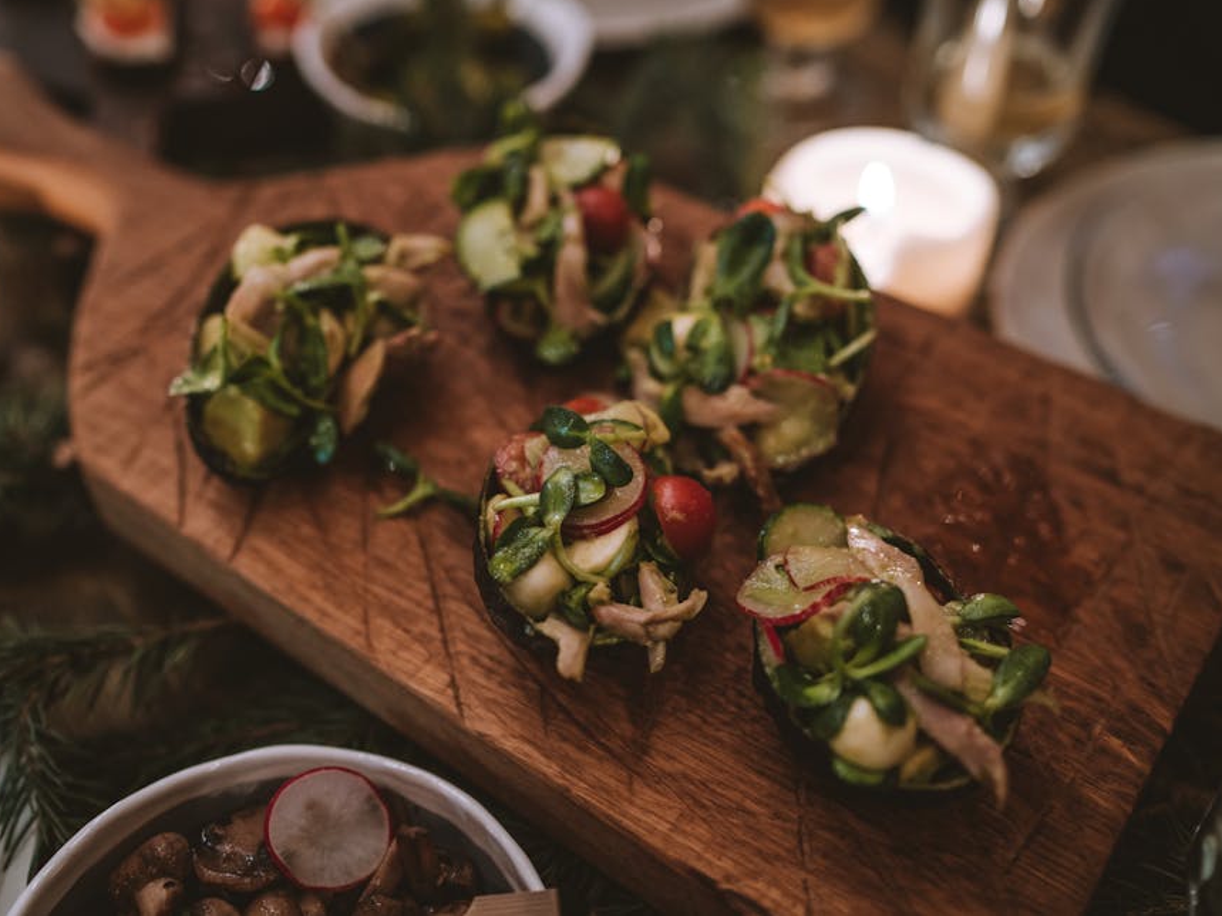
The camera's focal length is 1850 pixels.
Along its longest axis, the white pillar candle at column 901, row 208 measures 3.3 inches.
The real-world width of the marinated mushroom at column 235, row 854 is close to 0.9 inches.
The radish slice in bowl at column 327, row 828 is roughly 1.4 inches across.
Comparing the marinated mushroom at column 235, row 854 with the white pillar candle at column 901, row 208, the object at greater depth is the white pillar candle.
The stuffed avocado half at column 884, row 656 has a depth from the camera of 19.2 inches.
